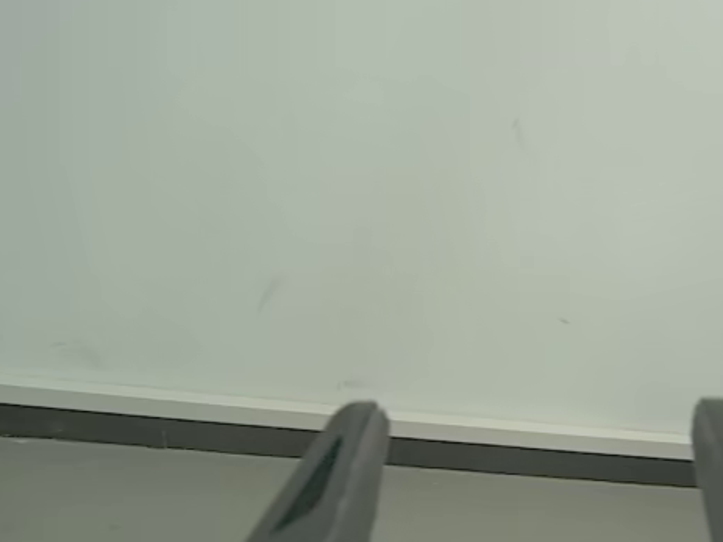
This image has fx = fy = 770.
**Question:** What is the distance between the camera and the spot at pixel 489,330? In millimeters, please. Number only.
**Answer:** 742

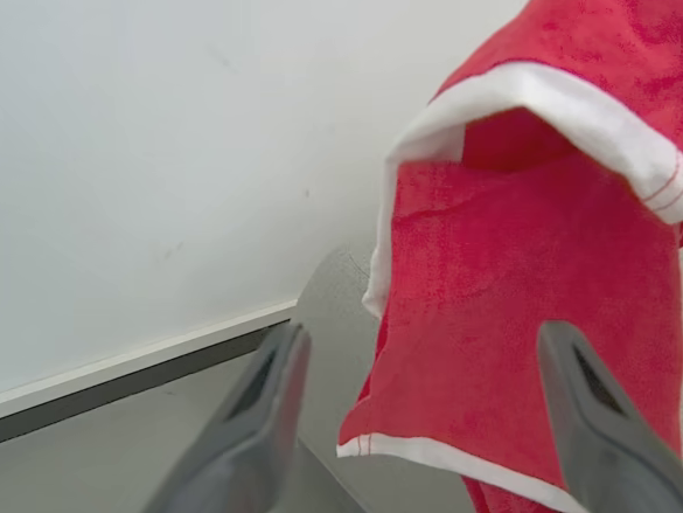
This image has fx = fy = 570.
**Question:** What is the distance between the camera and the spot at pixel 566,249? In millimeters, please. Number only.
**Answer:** 164

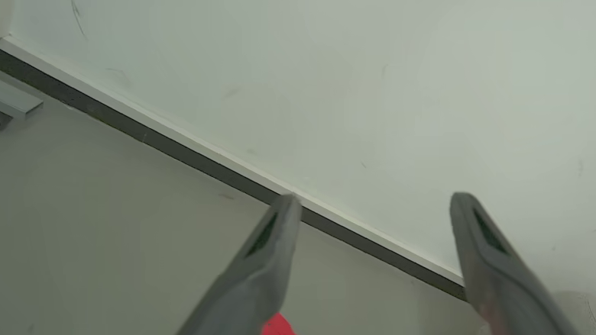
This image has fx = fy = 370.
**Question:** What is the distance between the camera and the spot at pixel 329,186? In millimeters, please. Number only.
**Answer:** 779

